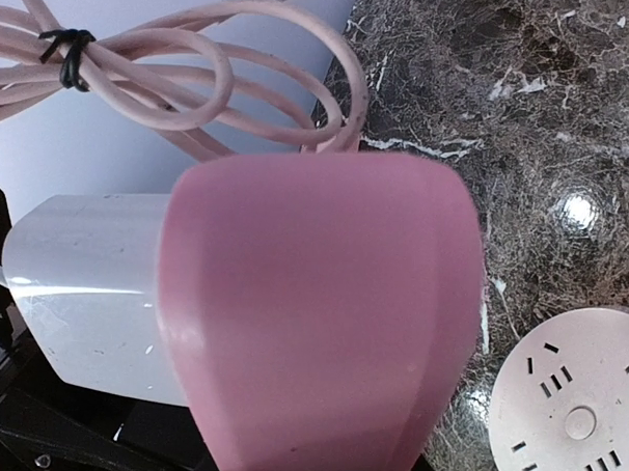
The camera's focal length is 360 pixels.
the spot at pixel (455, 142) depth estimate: 23.5 centimetres
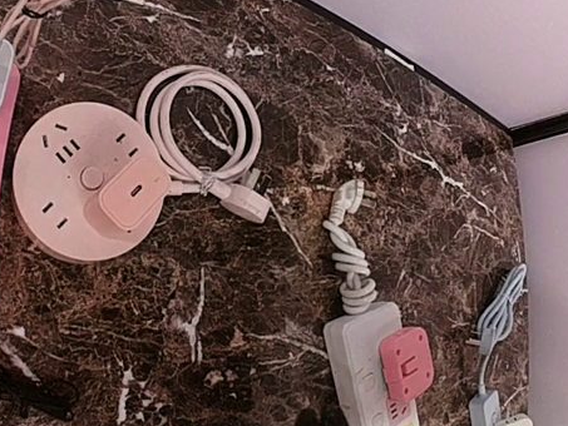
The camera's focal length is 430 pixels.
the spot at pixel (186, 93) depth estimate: 33.0 centimetres
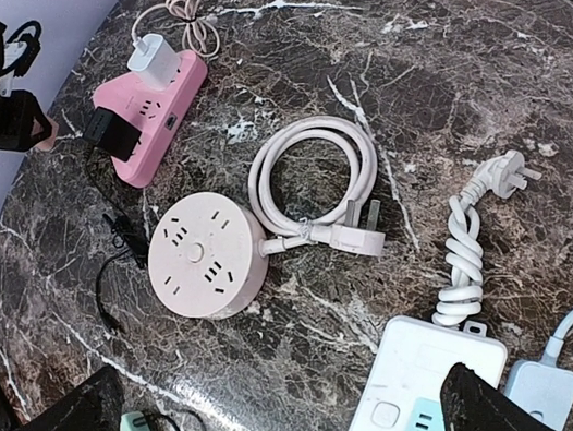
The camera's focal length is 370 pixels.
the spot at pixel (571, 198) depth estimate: 21.3 centimetres
